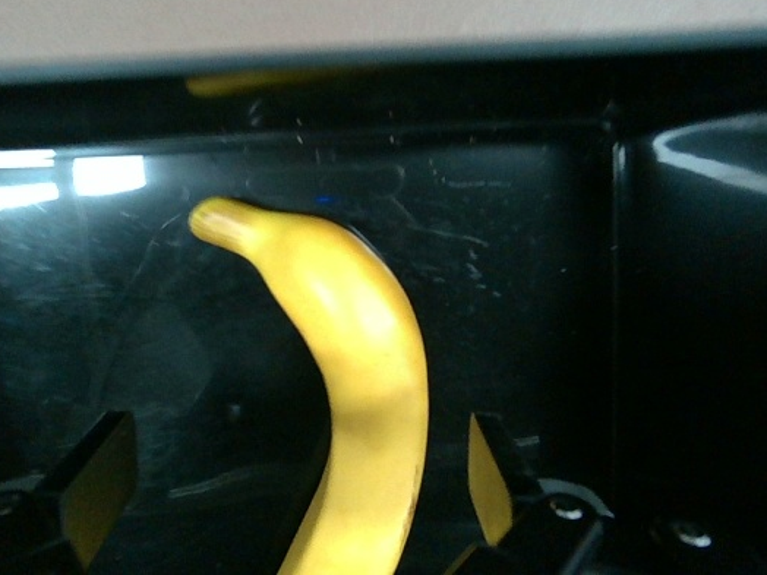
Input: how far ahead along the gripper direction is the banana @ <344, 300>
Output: 2.6 centimeters
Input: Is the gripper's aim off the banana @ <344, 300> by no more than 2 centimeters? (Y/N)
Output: N
